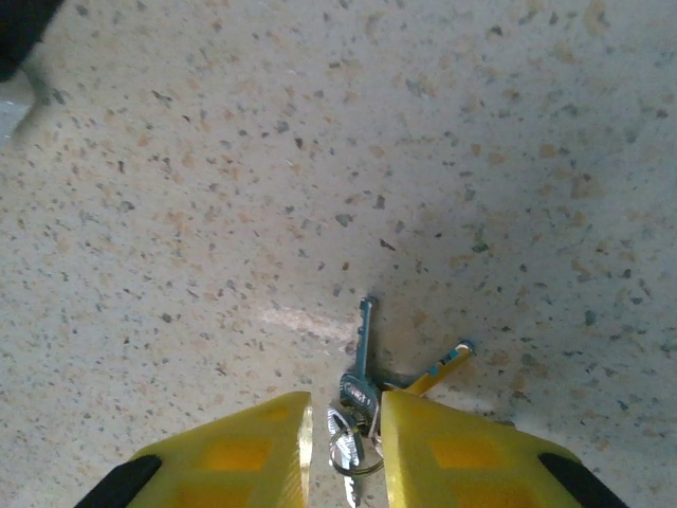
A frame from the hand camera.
Okay, point [240, 66] versus point [142, 388]: which one's closer to the camera? -> Point [240, 66]
How far does the camera sit from point [241, 106]? -> 102 mm
Which one is less deep in the scene, point [391, 283] or point [60, 138]? -> Point [391, 283]
Of point [208, 82] and point [556, 465], which sits deeper in the scene? -> Point [208, 82]
Taking depth into account, what's the distance between point [391, 283] and point [240, 66]? -> 64 mm
Please compute the straight-line distance between point [60, 138] and point [142, 388]. -> 88 mm
